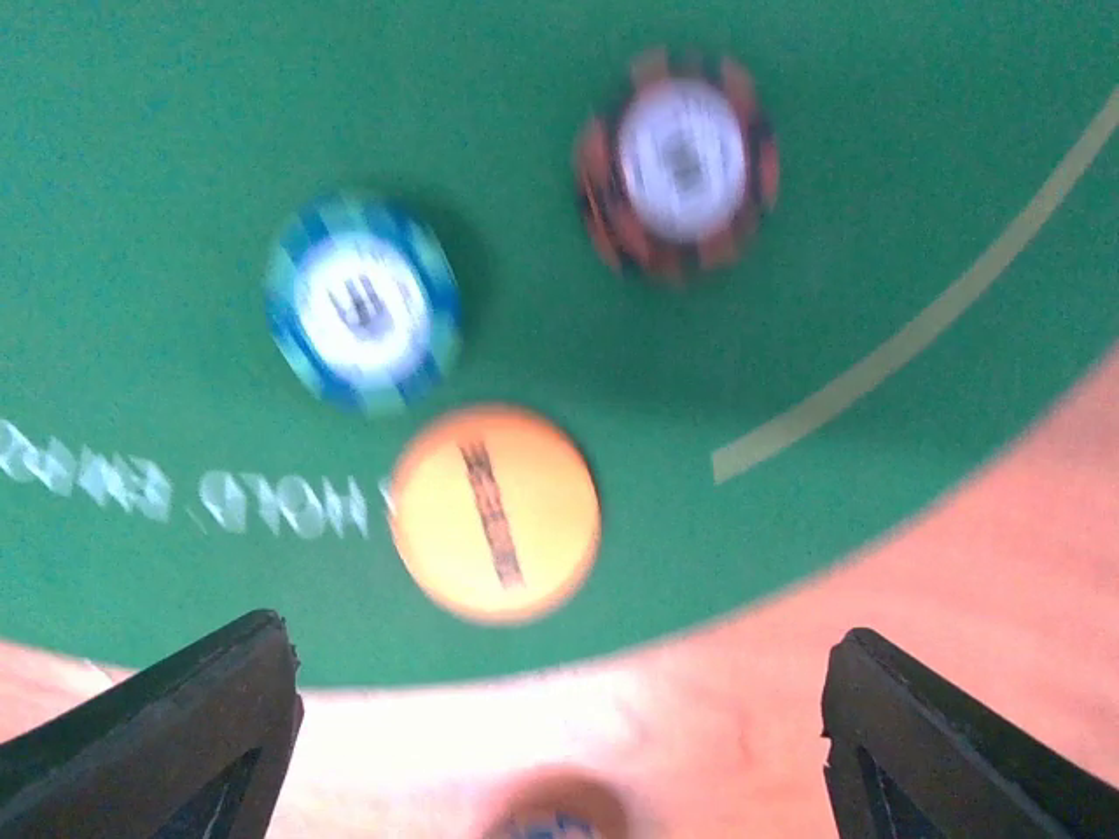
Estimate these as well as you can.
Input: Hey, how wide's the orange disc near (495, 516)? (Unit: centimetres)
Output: 4.8 centimetres wide.
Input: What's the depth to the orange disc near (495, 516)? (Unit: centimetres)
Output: It's about 16.0 centimetres away.
